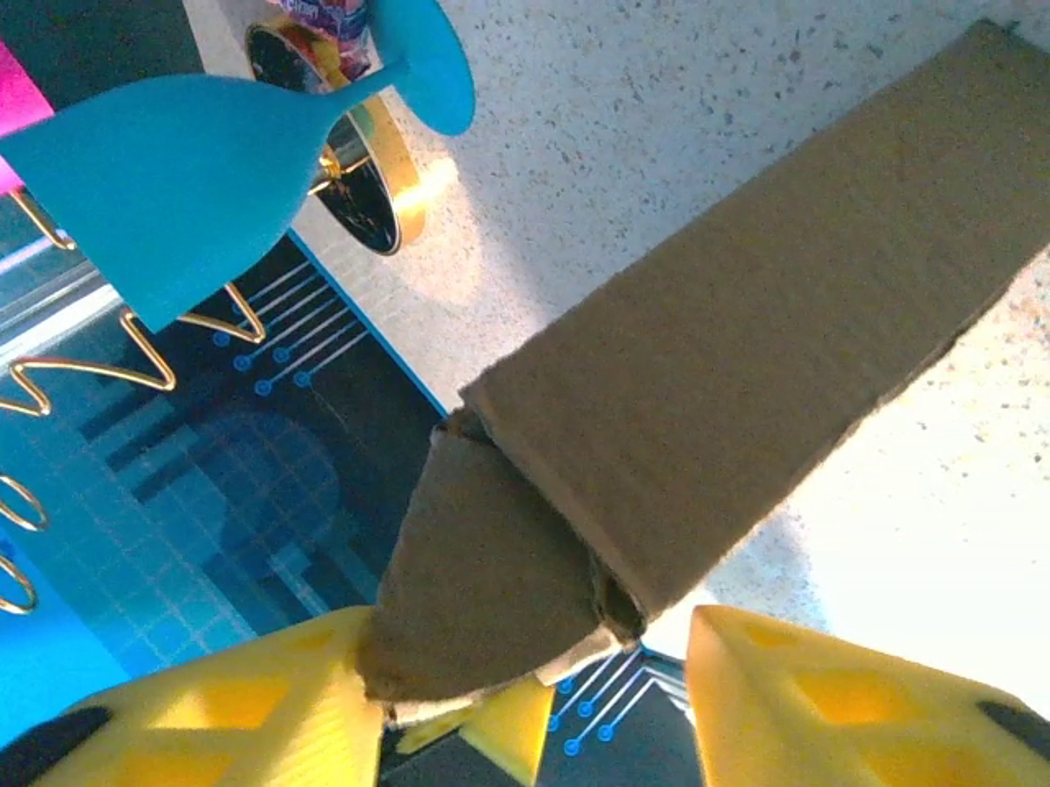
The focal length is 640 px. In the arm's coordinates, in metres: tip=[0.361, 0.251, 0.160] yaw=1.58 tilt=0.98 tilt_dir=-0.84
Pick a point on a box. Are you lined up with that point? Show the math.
Box: pixel (771, 328)
Where the gripper would land, going straight down: (1026, 166)
Offset right in the image ~ -0.006 m
Offset up in the image ~ 0.020 m, ignoring height (the point only appears below the landing spot because of the viewpoint)
Image right, in the arm's axes = (cos(yaw), sin(yaw)) = (cos(1.58), sin(1.58)) = (-0.009, 1.000)
Image up, in the arm's axes = (-sin(yaw), cos(yaw)) = (-1.000, -0.009)
Move = offset right * image right + offset up * image up = -0.006 * (-0.009, 1.000) + 0.020 * (-1.000, -0.009) = (-0.020, -0.006) m
Target = tip + move = (0.361, 0.251) + (-0.020, -0.006) = (0.341, 0.245) m
Distance to move = sqrt((-0.020)**2 + (-0.006)**2) = 0.021 m
Lined up (within 0.02 m)? 0.021 >= 0.02, so no
